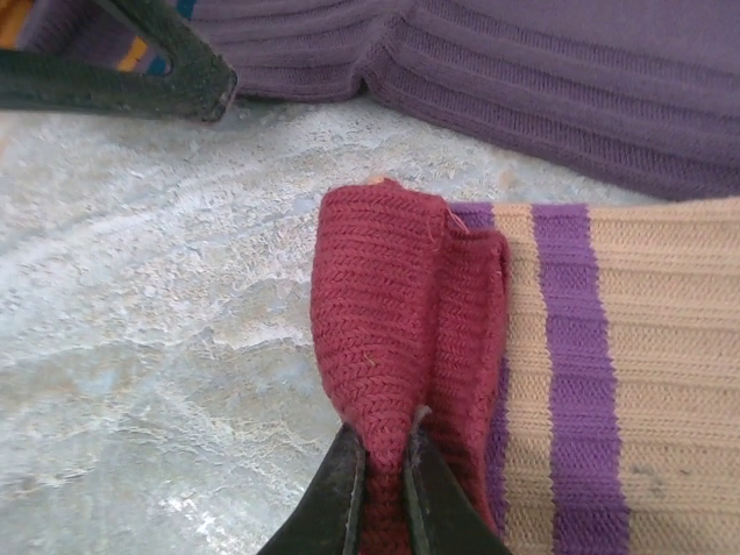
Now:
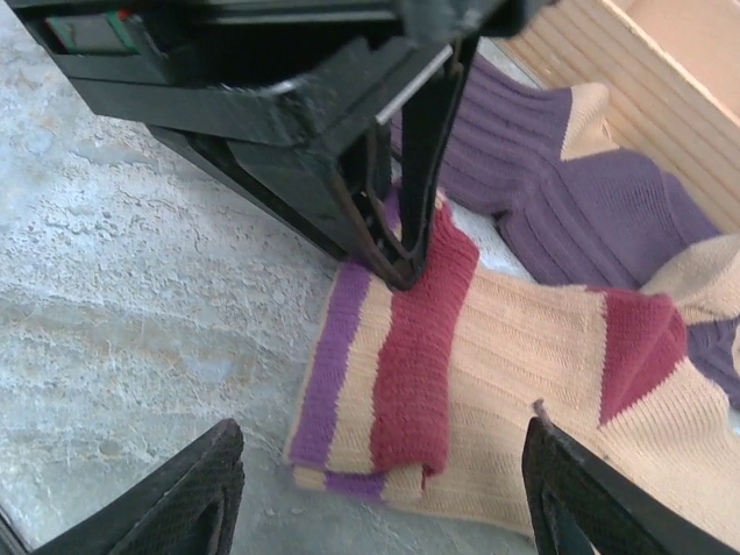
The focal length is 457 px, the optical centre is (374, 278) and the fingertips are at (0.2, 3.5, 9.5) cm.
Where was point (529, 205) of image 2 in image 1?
[396, 51]
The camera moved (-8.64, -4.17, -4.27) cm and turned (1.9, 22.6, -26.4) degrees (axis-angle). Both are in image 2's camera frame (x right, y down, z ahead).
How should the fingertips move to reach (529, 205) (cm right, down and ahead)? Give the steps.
Same point in image 1: (396, 51)
Lens distortion: small
Without the rotation = (396, 51) rotated by (-1.9, -22.6, 26.4) degrees = (316, 58)
Parallax in x = 316 - 529 = -213 px
Pixels from centre = 316 - 374 = -58 px
Depth = (focal length * move right - pixels from centre * move ahead) / parallax = (457 * (-8.64) - (-58) * (-4.27)) / (-213) = (-3948.48 - 247.66) / (-213) = -4196.14 / (-213) = 19.7 cm
Right of the camera = (x - centre x) * depth / focal length = (529 - 374) * 19.7 / 457 = 6.7 cm
Down from the camera = (y - centre y) * depth / focal length = (205 - 278) * 19.7 / 457 = -3.1 cm
Offset = (right, down, depth) - fingertips = (6.7, -3.1, 19.7) - (0.2, 3.5, 9.5) = (6.5, -6.6, 10.2) cm
If I closed now, would that point be between the fingertips? no
